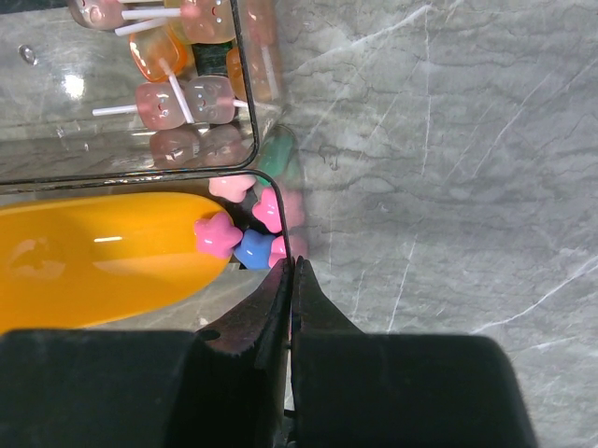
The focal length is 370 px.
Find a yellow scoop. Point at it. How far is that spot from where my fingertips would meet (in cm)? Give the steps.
Where the fingertips would meet: pixel (293, 267), depth ~ 14.9 cm
Yellow scoop: pixel (90, 260), depth ~ 16.8 cm
Ahead = object depth - fingertip depth = 16.8 - 14.9 = 1.9 cm
Right of the fingertips ~ -9.5 cm
Down from the fingertips ~ -0.1 cm
Total distance = sqrt(ahead**2 + right**2 + down**2) = sqrt(1.9**2 + (-9.5)**2 + (-0.1)**2) = 9.7 cm
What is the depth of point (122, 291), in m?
0.172
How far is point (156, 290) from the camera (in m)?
0.175
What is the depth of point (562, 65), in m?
0.144
